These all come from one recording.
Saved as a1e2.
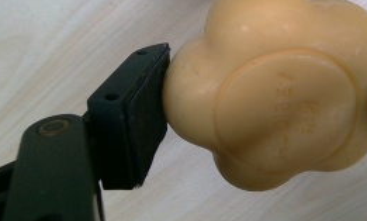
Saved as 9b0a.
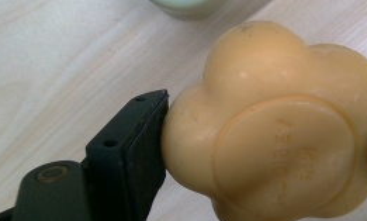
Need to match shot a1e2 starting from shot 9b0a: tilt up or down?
Down.

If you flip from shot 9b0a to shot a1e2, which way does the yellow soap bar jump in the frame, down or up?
Up.

